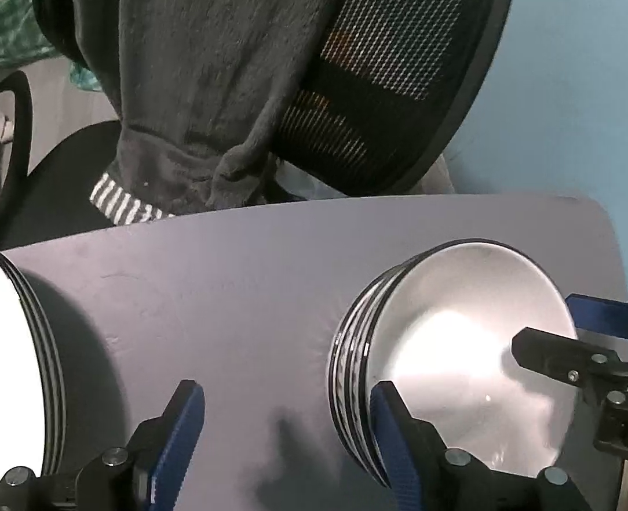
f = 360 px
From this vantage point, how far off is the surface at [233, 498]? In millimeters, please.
161 millimeters

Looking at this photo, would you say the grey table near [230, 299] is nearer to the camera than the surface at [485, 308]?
no

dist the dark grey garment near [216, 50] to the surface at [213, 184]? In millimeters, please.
159 millimeters

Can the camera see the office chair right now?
yes

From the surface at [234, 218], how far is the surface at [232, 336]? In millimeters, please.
67 millimeters

